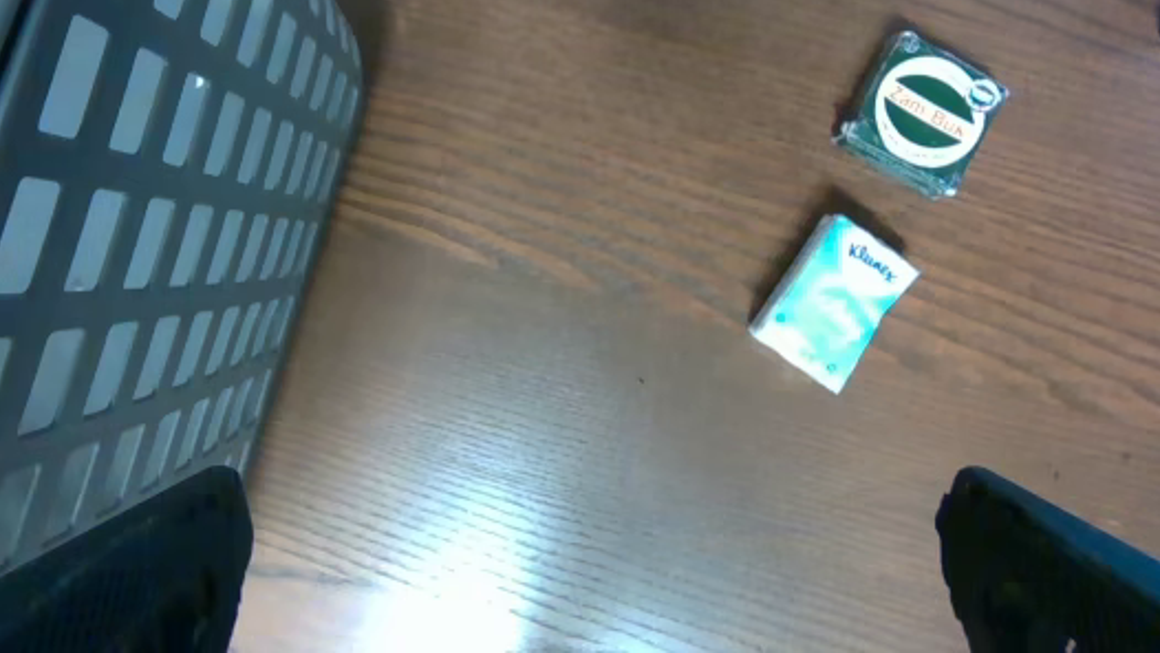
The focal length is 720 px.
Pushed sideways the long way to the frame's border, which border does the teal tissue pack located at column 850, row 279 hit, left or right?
left
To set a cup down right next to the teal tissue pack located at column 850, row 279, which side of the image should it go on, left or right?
right
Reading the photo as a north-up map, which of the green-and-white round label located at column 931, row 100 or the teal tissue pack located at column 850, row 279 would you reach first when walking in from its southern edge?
the teal tissue pack
